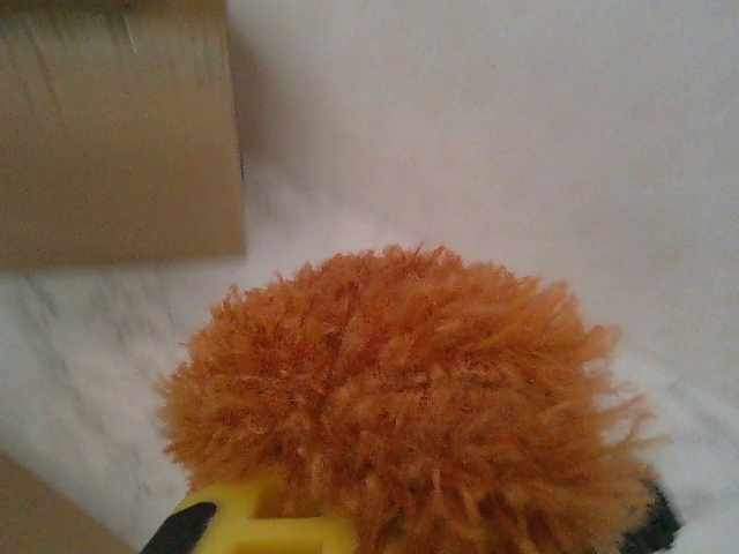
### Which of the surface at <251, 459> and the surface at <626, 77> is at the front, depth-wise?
The surface at <251, 459>.

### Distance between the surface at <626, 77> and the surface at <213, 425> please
0.302 m.

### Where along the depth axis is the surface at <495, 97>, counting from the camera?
0.316 m.

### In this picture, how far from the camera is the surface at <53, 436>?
0.341 m.

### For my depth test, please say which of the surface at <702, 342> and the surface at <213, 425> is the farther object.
The surface at <702, 342>.

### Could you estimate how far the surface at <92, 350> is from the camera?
0.375 m.

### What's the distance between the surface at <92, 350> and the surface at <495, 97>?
0.373 m.

